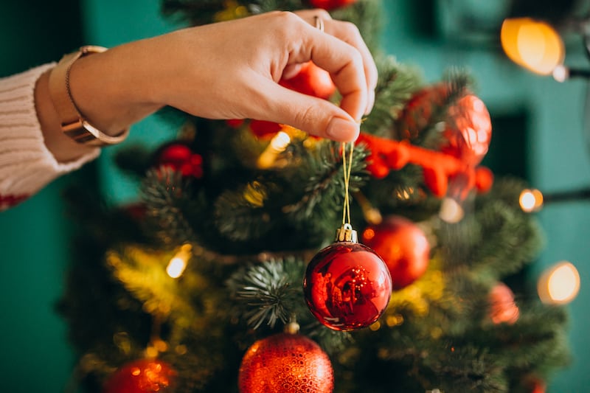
what is distance of the red bauble @ (x=285, y=366) to the camera
Reply in plain English.
=> It's 440mm away.
What's the bangle bracelet @ (x=70, y=107)'s width? Reply in plain English.
=> Looks like 58mm.
